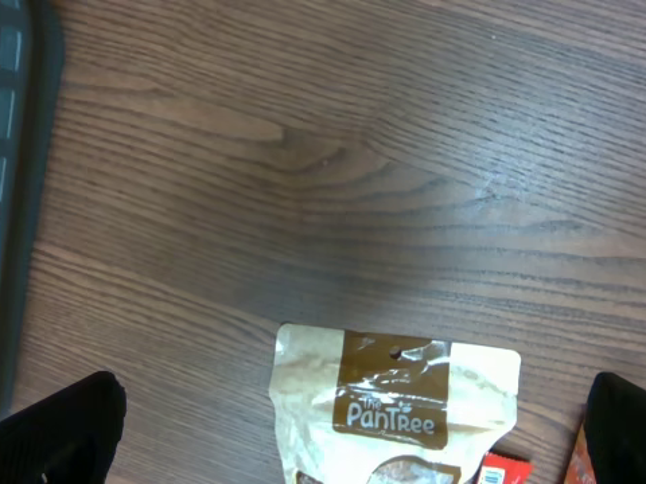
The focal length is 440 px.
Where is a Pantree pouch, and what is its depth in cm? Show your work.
Position in the image: (395, 404)
Edges: (273, 402), (511, 427)
Size in the image = √((511 - 273)² + (427 - 402)²) = 239 px
Physical size ≈ 15.3 cm
Distance from the camera = focal length × physical size / size in the image = 440 × 15.3 / 239 = 28.2 cm
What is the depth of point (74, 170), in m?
0.29
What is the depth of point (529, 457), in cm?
29.1
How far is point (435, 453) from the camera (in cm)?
26.9
